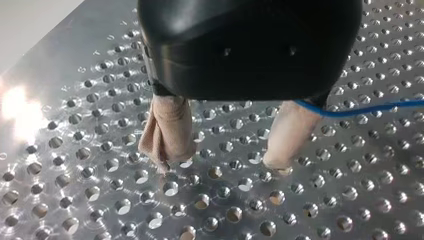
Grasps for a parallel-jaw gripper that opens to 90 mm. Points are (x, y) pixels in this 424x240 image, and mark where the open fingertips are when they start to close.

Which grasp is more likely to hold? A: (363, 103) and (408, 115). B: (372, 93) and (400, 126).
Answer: B

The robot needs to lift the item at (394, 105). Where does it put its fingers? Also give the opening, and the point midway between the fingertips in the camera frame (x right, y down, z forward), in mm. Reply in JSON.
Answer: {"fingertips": [[355, 97], [381, 129]], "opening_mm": 29, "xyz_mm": [107, -11, 214]}

